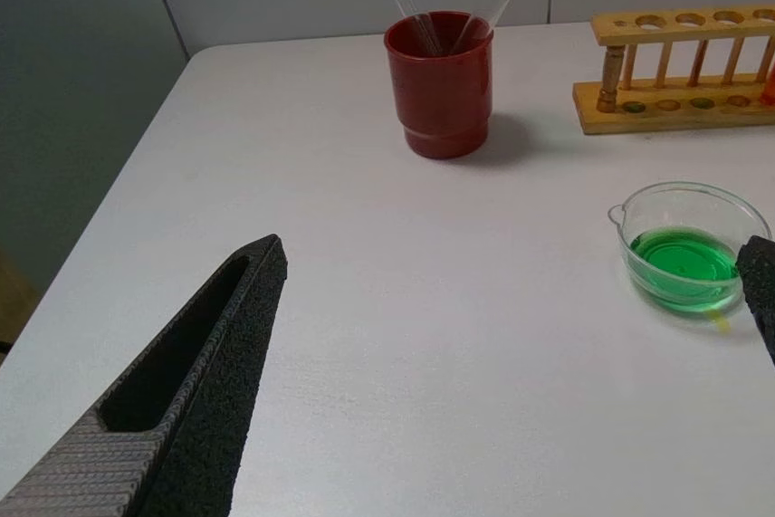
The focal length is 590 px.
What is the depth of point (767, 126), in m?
0.482
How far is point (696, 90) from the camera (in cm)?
50.6
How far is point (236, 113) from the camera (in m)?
0.531
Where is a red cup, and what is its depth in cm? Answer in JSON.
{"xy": [439, 82], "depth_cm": 41.9}
